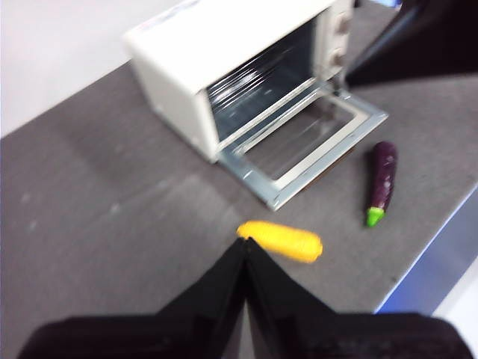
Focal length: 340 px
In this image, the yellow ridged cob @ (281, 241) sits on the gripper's right.
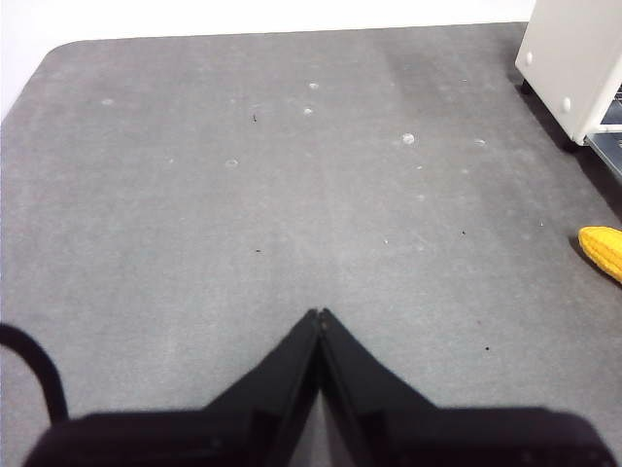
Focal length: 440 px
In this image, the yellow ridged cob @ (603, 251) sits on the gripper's right.
